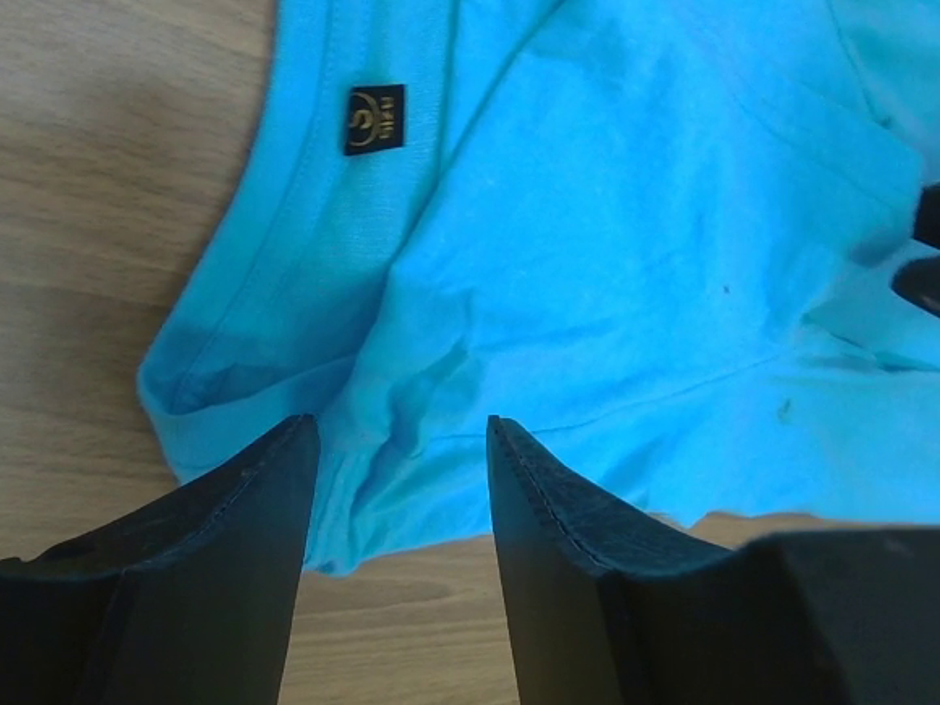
If the robot shifts sideways to the camera's right, does it go toward or away from the t-shirt @ (628, 243)? toward
Suppose the planner mirrors the frame horizontally. Which side, right or left, holds the t-shirt @ (628, 243)? left
